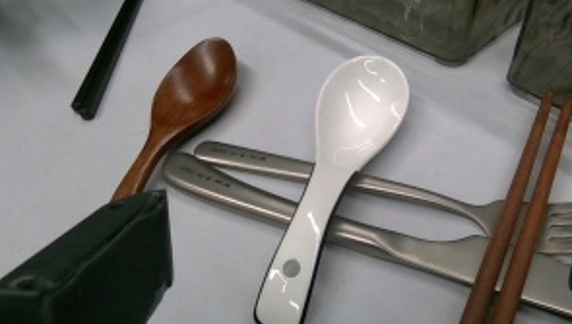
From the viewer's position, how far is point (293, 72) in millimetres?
241

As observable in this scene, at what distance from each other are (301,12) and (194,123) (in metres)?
0.127

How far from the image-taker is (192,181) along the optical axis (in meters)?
0.187

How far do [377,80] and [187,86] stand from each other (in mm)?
97

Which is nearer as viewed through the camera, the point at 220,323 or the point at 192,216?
the point at 220,323

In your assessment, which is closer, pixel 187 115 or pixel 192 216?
pixel 192 216

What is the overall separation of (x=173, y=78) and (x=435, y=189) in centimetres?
14.4

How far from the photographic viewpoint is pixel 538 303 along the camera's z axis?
12.8 centimetres

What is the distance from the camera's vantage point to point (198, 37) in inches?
11.25

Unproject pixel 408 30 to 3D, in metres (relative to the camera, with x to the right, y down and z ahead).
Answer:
(0.069, -0.074, 0.233)

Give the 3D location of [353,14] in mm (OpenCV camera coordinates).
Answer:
(43, -92, 263)

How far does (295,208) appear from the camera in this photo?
6.66 inches

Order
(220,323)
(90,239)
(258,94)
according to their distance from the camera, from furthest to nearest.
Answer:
(258,94)
(220,323)
(90,239)

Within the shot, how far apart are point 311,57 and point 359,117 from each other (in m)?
0.077

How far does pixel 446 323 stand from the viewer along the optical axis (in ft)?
0.433

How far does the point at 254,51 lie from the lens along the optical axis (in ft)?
0.866

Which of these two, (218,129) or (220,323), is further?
(218,129)

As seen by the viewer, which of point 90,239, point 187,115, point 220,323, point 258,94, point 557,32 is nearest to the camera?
point 90,239

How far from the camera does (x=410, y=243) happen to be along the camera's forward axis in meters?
0.150

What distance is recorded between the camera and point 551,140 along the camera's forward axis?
0.166 m

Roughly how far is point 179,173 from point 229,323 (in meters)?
0.074

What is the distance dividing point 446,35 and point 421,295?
0.139 m

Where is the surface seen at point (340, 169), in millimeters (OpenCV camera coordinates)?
(22, 3, 167)
